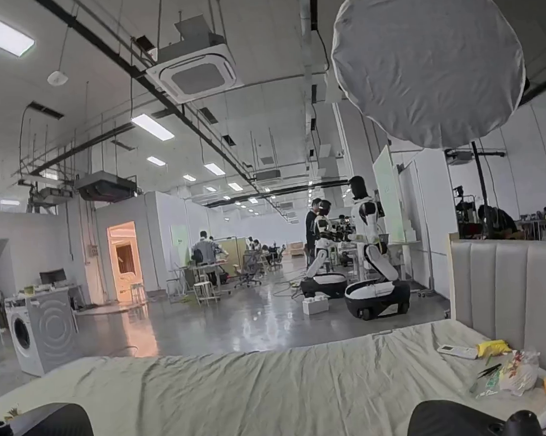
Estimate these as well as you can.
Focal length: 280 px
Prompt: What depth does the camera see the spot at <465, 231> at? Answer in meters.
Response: Estimated at 3.18 meters.

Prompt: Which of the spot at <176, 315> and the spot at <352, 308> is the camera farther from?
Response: It would be the spot at <176, 315>.

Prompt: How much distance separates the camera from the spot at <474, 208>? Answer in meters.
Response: The spot at <474, 208> sits about 4.11 meters away.

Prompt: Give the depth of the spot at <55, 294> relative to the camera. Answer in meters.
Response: Roughly 2.17 meters from the viewpoint.

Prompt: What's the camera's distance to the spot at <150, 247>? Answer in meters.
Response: Looks like 7.12 meters.

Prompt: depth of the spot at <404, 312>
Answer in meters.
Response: Maybe 2.67 meters.

